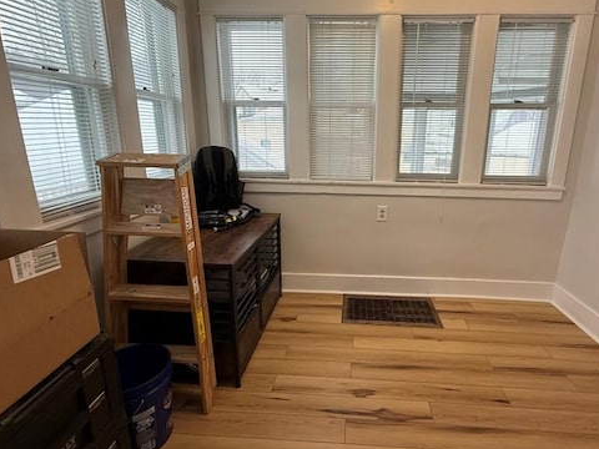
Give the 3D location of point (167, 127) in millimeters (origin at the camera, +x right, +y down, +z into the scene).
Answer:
(-853, -647, 2273)

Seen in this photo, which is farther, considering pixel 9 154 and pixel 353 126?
pixel 353 126

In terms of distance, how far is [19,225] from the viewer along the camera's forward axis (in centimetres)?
131

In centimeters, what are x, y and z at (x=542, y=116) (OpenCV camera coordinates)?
(178, -79, 219)

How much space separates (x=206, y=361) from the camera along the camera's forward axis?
1.63 metres

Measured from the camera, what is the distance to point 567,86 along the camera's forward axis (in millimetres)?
2046

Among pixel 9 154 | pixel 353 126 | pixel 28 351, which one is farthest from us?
pixel 353 126

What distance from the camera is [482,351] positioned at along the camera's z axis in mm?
1949

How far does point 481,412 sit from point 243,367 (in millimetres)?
1240

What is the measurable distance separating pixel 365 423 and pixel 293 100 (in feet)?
6.68

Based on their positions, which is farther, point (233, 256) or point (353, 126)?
point (353, 126)

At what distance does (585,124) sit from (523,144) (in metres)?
0.41

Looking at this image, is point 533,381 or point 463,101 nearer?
point 533,381

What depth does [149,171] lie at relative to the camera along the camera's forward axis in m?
2.05

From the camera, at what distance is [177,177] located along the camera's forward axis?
52.9 inches

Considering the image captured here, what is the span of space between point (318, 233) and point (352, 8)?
1.63 metres

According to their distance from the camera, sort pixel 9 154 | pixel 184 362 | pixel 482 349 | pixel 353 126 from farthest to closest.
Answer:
1. pixel 353 126
2. pixel 482 349
3. pixel 184 362
4. pixel 9 154

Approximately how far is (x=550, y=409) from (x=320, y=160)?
2.03 meters

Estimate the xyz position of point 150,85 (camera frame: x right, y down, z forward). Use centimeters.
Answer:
(-87, -84, 205)

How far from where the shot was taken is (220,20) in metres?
2.36

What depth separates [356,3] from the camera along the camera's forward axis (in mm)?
2128

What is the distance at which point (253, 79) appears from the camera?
7.99 ft

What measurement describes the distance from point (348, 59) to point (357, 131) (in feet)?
1.66
